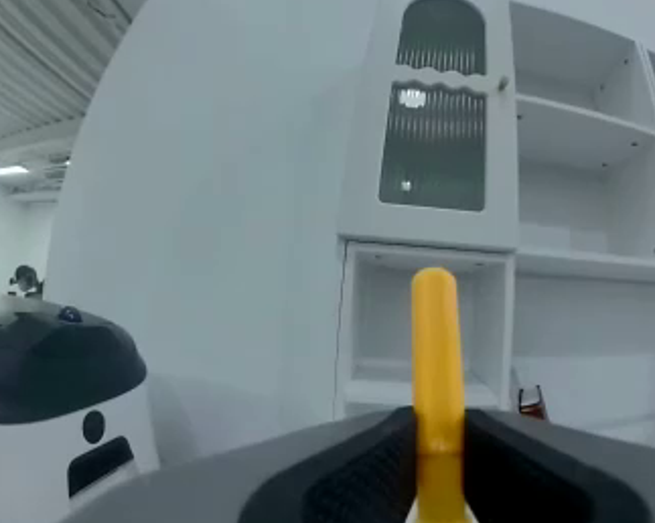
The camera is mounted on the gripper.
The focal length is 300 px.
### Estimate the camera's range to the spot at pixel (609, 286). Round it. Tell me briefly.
The z-distance from the camera to the spot at pixel (609, 286) is 60 centimeters.

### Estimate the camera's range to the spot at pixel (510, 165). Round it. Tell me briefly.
The z-distance from the camera to the spot at pixel (510, 165) is 46 centimeters.

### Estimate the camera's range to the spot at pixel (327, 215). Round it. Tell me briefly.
The z-distance from the camera to the spot at pixel (327, 215) is 80 centimeters.

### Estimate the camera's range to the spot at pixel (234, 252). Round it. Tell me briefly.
The z-distance from the camera to the spot at pixel (234, 252) is 85 centimeters.

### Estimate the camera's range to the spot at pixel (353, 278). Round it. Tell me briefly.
The z-distance from the camera to the spot at pixel (353, 278) is 52 centimeters.

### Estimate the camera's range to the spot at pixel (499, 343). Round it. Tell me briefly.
The z-distance from the camera to the spot at pixel (499, 343) is 46 centimeters.

